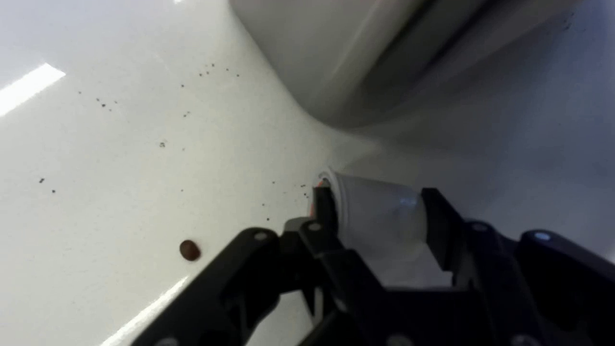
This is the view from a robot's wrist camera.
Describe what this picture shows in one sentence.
A black gripper holds a small white cup-like object over a shiny white surface scattered with dark specks and one brown bean-like piece, with a larger pale grey object at the top.
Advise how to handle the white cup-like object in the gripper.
Grip it gently by its sides and keep it steady so that anything inside doesn't spill.
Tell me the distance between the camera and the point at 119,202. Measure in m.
roughly 0.172 meters
